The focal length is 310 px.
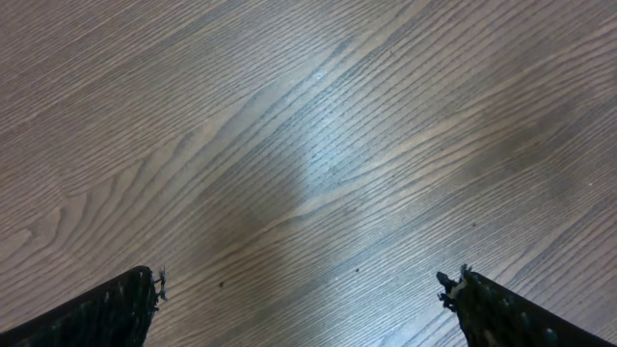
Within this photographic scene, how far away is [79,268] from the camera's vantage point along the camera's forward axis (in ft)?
1.013

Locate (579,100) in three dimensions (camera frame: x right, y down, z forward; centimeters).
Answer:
(28.4, -7.7, 32.6)

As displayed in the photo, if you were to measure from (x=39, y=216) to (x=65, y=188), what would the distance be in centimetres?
3.8

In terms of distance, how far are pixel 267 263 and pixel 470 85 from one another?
277 millimetres

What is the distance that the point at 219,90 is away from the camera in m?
0.311

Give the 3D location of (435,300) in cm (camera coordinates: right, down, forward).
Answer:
(13.1, 13.1, 32.5)

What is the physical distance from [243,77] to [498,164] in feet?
0.909

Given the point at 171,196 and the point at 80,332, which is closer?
the point at 80,332

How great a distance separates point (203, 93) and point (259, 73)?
0.059m

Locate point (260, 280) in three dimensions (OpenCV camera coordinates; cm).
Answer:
(-5.0, 10.8, 31.7)

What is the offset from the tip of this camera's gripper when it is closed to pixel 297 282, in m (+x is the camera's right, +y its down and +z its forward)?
(-0.012, 0.077, 0.223)

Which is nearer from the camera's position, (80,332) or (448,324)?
(80,332)

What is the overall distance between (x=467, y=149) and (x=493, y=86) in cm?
7.1

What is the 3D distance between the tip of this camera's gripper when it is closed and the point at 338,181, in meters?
0.226

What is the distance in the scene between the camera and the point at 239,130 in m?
0.312

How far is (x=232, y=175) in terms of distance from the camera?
31.3cm

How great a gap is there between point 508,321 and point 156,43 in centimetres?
34.8

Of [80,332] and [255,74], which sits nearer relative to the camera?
[80,332]

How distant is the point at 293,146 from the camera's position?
31.5 cm

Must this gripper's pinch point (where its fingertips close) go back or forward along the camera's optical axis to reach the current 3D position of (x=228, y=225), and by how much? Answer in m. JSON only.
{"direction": "forward", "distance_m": 0.219}

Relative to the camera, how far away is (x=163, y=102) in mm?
309

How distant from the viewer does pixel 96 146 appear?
1.007 feet

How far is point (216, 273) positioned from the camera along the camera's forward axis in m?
0.315

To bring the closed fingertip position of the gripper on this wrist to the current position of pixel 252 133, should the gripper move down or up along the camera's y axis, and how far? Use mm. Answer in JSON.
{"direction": "up", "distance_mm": 74}

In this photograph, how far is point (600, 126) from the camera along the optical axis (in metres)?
0.327
